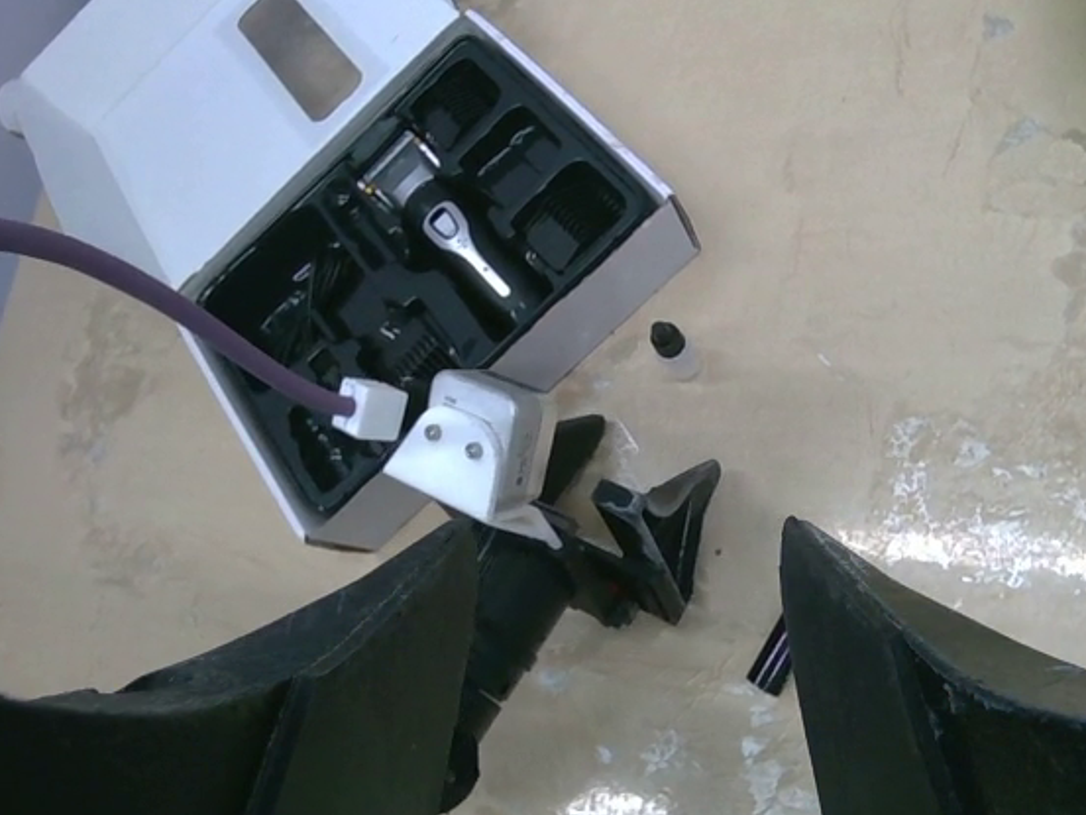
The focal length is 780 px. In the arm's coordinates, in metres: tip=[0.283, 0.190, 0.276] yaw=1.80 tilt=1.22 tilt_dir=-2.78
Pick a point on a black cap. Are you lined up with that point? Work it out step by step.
Black cap: at (666, 338)
Where the gripper would land if lowered vertically: (807, 636)
Gap right in the picture ≈ -0.054 m
Gap up in the picture ≈ 0.144 m
Picture right, in the arm's axes = (cos(yaw), sin(yaw)) = (cos(1.80), sin(1.80)) = (-0.227, 0.974)
Picture up, in the arm's axes = (-sin(yaw), cos(yaw)) = (-0.974, -0.227)
Move = gap right × picture right + gap up × picture up = -0.054 × (-0.227, 0.974) + 0.144 × (-0.974, -0.227) = (-0.128, -0.085) m
Target = tip + move = (0.283, 0.190) + (-0.128, -0.085) = (0.155, 0.105) m
Distance to move = √((-0.128)² + (-0.085)²) = 0.154 m
Lined up (within 0.02 m)? 0.154 ≥ 0.02, so no
